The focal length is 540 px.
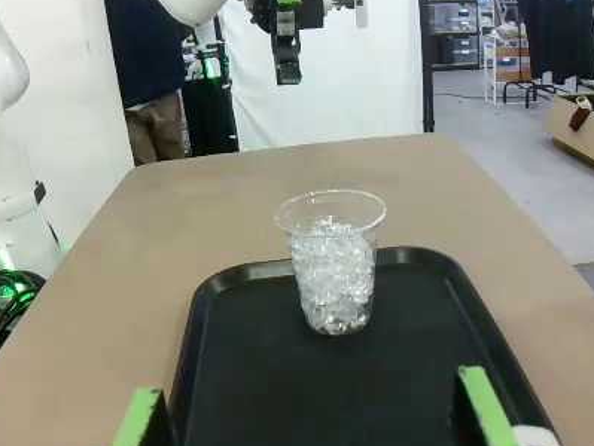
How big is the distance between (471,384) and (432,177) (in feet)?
2.124

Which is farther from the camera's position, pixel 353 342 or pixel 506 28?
pixel 506 28

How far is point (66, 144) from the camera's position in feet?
6.120

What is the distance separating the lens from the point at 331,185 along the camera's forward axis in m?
0.753

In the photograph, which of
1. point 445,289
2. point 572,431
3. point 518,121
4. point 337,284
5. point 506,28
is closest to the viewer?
point 572,431

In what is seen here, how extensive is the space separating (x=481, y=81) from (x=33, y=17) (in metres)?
4.624

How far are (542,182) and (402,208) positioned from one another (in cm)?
263.5

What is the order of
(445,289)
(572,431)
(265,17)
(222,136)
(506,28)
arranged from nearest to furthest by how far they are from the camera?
(572,431) < (445,289) < (265,17) < (222,136) < (506,28)

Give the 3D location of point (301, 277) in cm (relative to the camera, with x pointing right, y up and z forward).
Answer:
(0.4, -4.3, 42.7)

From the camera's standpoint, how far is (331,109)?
2.542 meters

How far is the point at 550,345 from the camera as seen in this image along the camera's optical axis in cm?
38.9

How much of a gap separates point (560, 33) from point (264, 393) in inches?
166.55

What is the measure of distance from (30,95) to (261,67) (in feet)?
3.634

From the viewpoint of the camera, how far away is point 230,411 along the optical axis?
37.4 centimetres

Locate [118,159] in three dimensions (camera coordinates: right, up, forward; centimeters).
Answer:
(-67.0, 23.9, 195.6)

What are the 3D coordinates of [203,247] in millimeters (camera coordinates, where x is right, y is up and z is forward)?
(-109, -29, 626)

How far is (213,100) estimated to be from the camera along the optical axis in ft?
8.620

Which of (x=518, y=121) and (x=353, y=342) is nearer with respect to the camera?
(x=353, y=342)

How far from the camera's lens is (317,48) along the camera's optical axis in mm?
2420

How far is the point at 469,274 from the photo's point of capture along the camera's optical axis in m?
0.501

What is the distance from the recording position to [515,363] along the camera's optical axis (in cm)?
36.4

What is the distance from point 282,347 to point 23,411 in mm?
223
